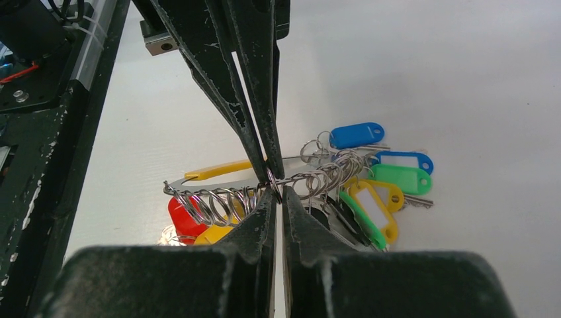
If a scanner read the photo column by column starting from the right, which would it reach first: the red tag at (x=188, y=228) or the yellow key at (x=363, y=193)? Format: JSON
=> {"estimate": "the yellow key"}
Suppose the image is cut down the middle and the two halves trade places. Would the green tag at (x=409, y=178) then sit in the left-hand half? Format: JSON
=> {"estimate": "yes"}
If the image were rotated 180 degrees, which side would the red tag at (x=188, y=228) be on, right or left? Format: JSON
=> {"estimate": "right"}
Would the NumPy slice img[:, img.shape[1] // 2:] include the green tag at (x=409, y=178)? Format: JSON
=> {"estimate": "yes"}
